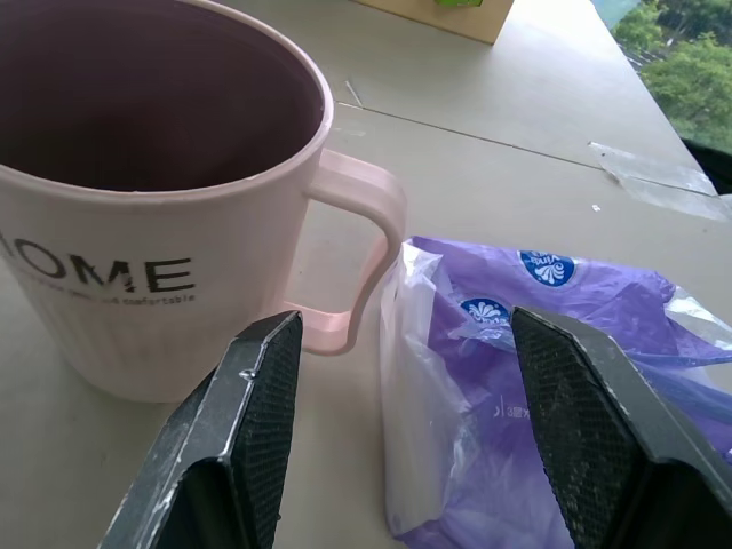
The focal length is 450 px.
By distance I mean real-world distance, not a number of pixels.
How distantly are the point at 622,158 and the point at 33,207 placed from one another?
0.380 meters

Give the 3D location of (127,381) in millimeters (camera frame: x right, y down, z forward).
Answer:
(-68, 32, 132)

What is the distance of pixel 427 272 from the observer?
0.487 ft

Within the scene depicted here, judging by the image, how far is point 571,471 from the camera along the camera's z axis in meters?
0.073

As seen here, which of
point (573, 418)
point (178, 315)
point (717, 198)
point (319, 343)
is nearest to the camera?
point (573, 418)

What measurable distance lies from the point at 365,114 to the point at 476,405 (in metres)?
0.214

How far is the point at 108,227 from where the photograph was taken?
0.262 feet

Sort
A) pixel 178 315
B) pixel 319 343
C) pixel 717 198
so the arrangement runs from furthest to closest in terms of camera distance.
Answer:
pixel 717 198 > pixel 319 343 > pixel 178 315

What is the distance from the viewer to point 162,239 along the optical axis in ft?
0.277

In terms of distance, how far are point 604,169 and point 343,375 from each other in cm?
26.6

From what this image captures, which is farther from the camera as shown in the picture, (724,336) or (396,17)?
(396,17)

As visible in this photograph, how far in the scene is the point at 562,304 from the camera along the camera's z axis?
16.4 cm

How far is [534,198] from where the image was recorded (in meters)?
0.280

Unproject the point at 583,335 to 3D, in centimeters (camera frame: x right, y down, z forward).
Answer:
(3.9, 1.1, 7.9)

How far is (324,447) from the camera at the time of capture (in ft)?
0.510

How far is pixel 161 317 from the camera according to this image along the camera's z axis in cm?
10.4

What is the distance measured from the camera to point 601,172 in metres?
0.323

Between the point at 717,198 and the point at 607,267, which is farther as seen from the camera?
the point at 717,198

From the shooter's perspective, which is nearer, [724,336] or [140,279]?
[140,279]

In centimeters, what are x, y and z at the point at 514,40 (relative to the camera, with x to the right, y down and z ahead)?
(15.1, -22.8, 43.7)

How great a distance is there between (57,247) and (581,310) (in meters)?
0.160

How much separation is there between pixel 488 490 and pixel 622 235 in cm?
21.7
